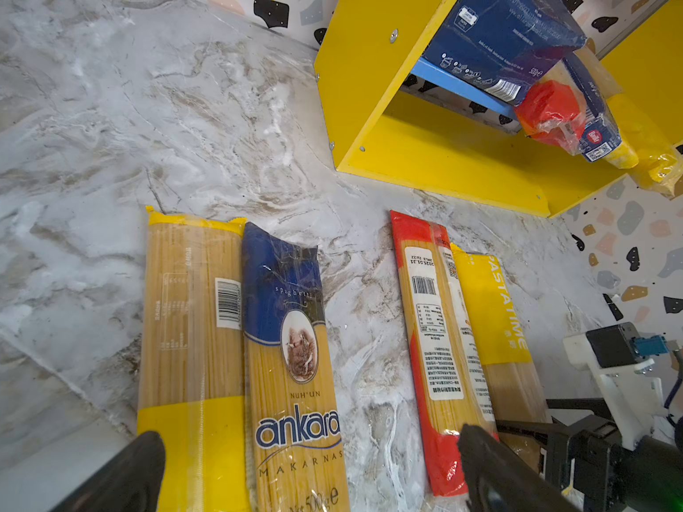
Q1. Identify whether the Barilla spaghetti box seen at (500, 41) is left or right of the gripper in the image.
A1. Right

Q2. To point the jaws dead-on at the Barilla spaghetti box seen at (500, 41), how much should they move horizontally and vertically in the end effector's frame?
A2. Right: 16.9 cm; up: 14.6 cm

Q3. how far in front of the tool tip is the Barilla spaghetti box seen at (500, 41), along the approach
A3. Approximately 26.1 cm

